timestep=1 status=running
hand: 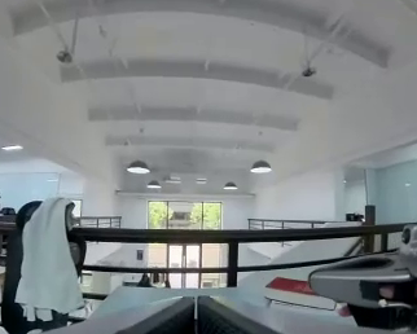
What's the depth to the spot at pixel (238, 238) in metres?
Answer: Around 1.08 m.
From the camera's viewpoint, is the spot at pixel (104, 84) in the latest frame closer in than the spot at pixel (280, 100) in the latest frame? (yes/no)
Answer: Yes
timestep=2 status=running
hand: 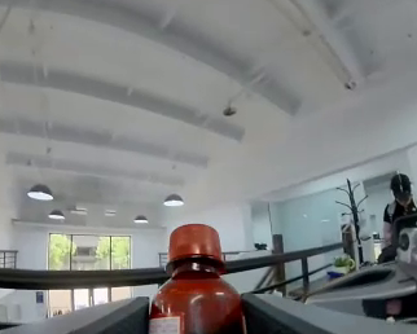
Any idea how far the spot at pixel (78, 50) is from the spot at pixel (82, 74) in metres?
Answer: ~0.47 m
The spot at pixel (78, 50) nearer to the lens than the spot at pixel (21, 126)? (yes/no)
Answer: Yes
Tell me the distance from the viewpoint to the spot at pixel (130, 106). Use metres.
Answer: About 3.69 m.
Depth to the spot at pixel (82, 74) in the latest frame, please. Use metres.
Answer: Approximately 2.87 m.
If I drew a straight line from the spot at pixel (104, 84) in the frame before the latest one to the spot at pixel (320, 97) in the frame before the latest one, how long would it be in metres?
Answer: 4.67 m or so.
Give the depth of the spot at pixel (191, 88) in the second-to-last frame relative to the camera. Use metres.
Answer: Estimated at 4.24 m.
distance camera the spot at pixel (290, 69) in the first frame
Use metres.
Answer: Looks like 3.61 m.
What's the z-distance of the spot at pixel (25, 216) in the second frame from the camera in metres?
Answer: Roughly 4.68 m.
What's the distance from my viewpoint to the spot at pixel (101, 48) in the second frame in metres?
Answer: The depth is 2.54 m.
